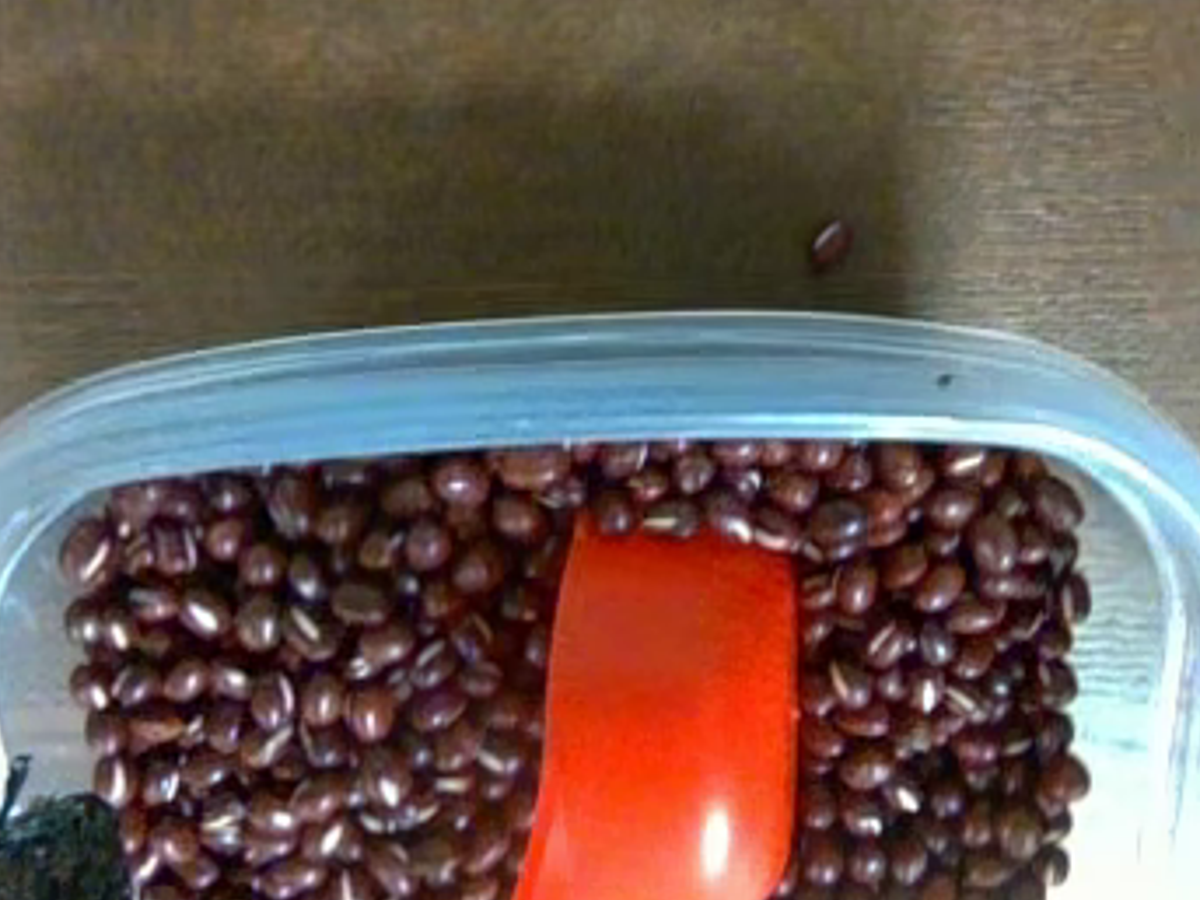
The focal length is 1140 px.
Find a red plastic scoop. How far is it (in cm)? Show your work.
Position in the image: (666, 786)
Edge pixels: (542, 799), (784, 854)
Span in pixels = sqrt((784 - 542)^2 + (854 - 799)^2) = 248 px
True span ≈ 3.2 cm
Distance = focal length * true span / span in pixels = 1140 * 3.2 / 248 = 14.7 cm
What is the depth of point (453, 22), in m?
0.173
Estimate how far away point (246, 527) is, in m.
0.146
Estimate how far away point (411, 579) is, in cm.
14.9
